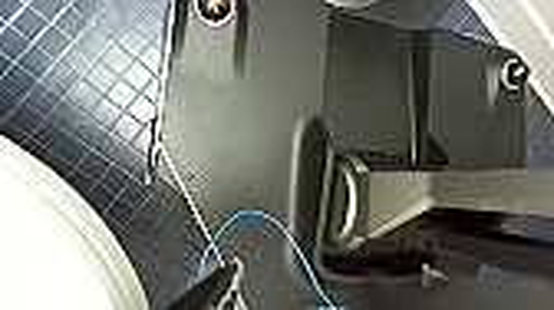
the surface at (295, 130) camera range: 0.421 meters.
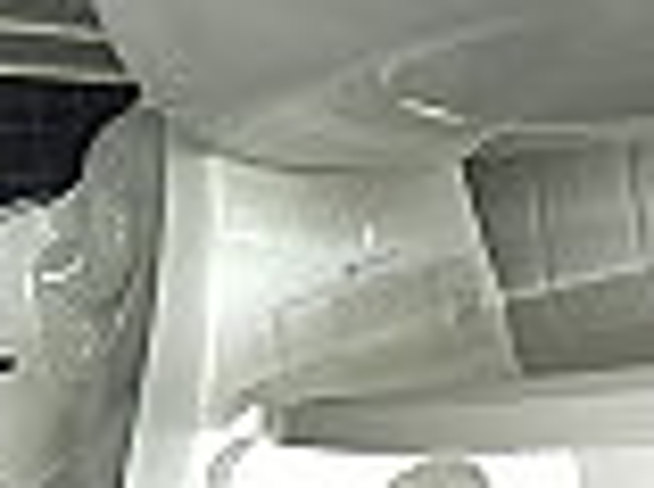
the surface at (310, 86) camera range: 0.297 meters.
